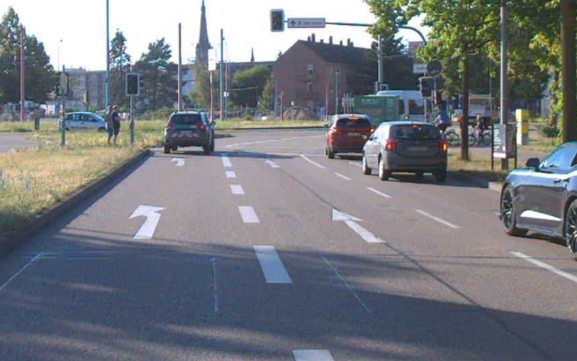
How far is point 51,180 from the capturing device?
855 inches

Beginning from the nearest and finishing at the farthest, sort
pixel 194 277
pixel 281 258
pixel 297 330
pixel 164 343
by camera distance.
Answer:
pixel 164 343 → pixel 297 330 → pixel 194 277 → pixel 281 258

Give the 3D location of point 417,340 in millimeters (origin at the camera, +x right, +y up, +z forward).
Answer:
(908, -1086, 7975)

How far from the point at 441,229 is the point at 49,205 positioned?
5793 millimetres

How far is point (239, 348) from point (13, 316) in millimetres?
2080

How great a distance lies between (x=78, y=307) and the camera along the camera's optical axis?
899cm

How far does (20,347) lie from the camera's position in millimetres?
7429

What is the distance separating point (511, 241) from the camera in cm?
1459

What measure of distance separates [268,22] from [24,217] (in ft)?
121

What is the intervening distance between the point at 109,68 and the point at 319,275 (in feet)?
141

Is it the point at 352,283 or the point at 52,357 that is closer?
the point at 52,357

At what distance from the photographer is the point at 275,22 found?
49946mm

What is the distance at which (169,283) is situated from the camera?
1031cm

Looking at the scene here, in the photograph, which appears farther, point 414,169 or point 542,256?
point 414,169

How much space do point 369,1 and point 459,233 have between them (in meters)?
22.1

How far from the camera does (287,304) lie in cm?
932

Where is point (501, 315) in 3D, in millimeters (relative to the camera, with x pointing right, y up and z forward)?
(1696, -1022, 9015)

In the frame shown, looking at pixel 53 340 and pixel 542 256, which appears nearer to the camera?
pixel 53 340

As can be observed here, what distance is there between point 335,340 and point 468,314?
1580 mm

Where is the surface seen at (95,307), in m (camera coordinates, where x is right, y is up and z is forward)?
(-1.59, -1.00, 9.01)

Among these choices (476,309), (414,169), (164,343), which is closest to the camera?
(164,343)

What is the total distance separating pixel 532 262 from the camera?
12562 millimetres

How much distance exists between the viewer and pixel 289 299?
9.58 meters
